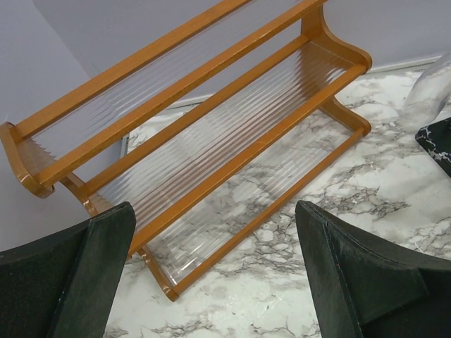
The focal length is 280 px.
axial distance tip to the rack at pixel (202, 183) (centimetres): 16
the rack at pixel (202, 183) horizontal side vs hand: left
